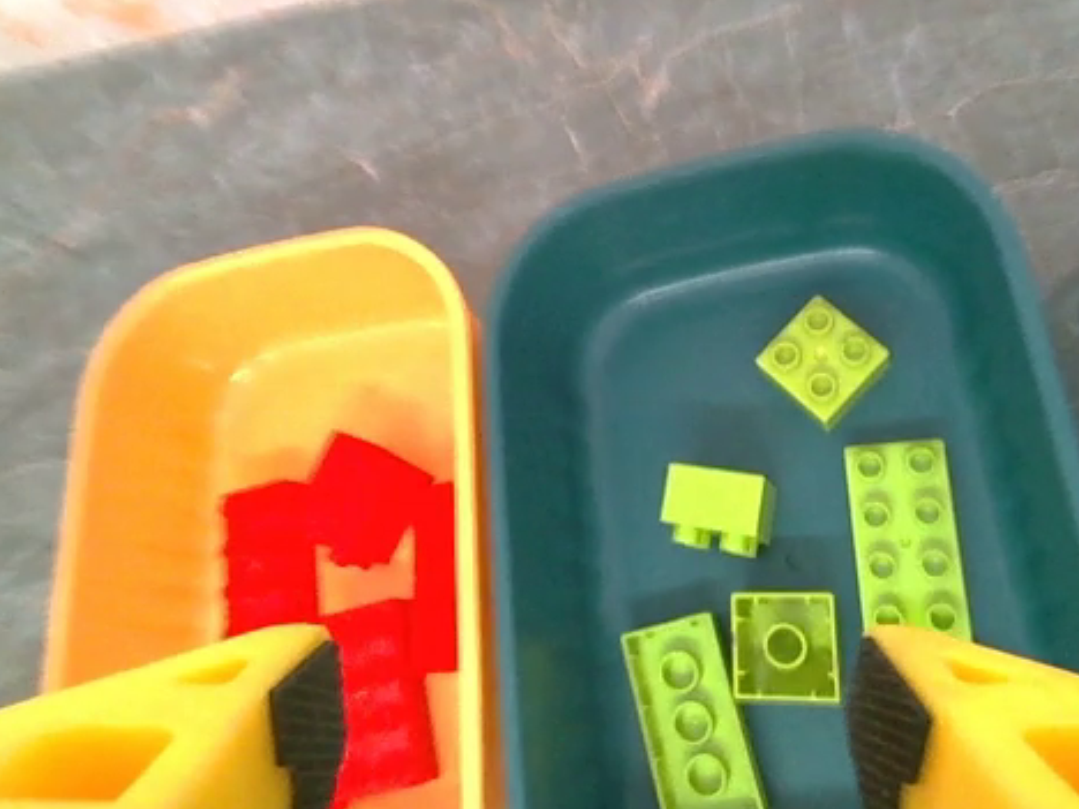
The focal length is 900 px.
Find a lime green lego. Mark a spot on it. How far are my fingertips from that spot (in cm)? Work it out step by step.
Where the fingertips would meet: pixel (596, 667), depth ≈ 9.3 cm
Lime green lego: pixel (708, 791), depth ≈ 28.0 cm
Ahead = object depth - fingertip depth = 28.0 - 9.3 = 18.7 cm
Right of the fingertips ≈ 3.6 cm
Down from the fingertips ≈ 11.0 cm
Total distance = √(ahead² + right² + down²) = √(18.7² + 3.6² + 11.0²) = 22.0 cm
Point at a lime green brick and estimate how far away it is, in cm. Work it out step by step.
Location: (821, 358)
Edges: (788, 326), (859, 392)
Span in the image = √((859 - 788)² + (392 - 326)²) = 97 px
Real span ≈ 3.2 cm
Distance from the camera = focal length · real span / span in the image = 900 · 3.2 / 97 = 29.7 cm
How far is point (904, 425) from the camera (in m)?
0.30
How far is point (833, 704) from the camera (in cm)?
28.6
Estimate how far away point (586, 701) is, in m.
0.30
